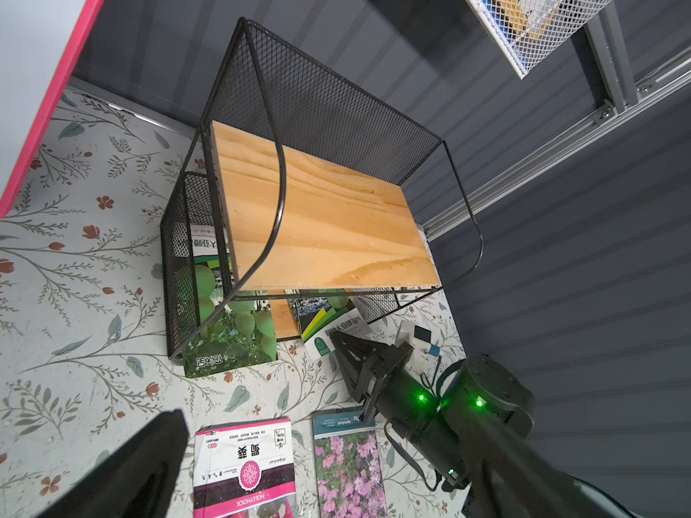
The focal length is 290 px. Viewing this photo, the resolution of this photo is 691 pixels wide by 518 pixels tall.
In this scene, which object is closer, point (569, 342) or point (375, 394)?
point (375, 394)

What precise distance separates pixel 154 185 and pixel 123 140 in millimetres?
69

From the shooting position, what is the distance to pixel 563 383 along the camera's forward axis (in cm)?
62.6

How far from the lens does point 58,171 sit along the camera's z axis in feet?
0.962

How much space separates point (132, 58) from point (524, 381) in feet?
2.932

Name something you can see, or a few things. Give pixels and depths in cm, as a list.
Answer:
- seed bag (316,335): 42.1 cm

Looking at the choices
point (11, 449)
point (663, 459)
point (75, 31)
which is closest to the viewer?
point (75, 31)

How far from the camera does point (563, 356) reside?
633 millimetres

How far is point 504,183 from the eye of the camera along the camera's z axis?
758 millimetres

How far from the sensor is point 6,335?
0.720ft

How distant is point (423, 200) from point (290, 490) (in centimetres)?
66.0

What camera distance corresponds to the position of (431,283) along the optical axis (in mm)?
384

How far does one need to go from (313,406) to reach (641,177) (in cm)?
70.5

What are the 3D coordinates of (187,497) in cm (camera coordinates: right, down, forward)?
(-14.7, 20.8, 25.9)

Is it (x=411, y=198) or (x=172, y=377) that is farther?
(x=411, y=198)

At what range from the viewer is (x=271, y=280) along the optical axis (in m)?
0.218

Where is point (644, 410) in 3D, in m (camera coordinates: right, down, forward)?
(0.501, 0.240, 0.543)

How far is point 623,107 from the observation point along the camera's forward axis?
602mm
